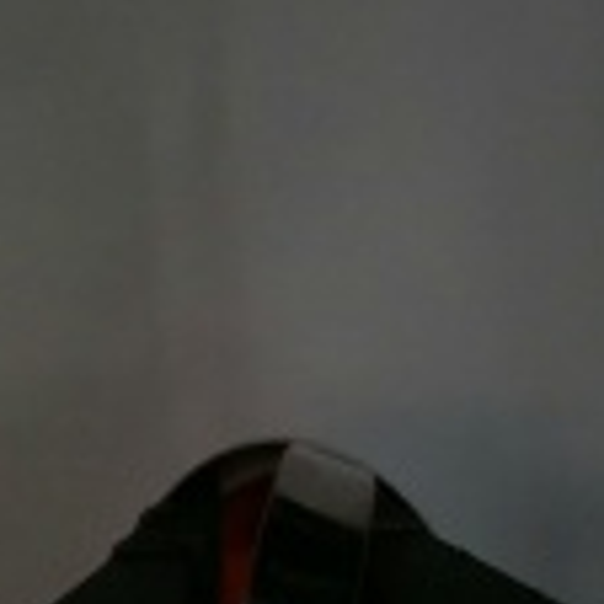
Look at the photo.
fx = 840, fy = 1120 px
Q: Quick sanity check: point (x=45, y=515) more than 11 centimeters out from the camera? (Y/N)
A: Y
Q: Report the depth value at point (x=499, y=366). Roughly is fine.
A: about 15 centimeters
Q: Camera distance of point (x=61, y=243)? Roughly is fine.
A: about 15 centimeters
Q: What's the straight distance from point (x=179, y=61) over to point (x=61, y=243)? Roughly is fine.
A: about 3 centimeters
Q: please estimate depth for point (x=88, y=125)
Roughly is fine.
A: about 16 centimeters
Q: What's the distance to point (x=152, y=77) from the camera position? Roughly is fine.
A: about 16 centimeters
